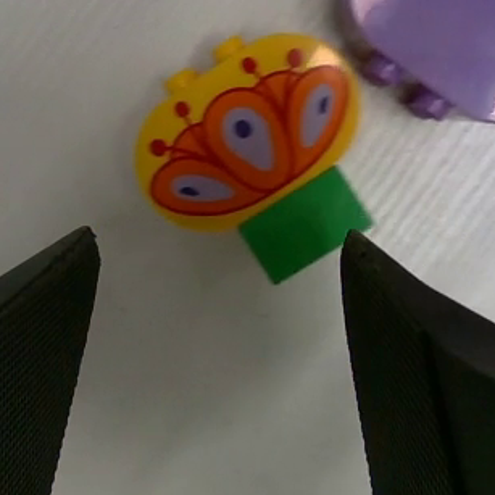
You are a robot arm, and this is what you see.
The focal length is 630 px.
### Grasp planning: width of the yellow lego @ 247,131? Use centimeters.
Roughly 3.8 cm.

### The yellow lego @ 247,131 and the green lego brick @ 308,224: which is the larger item?
The yellow lego.

### need width of the green lego brick @ 308,224
Use centimeters.
Roughly 1.8 cm.

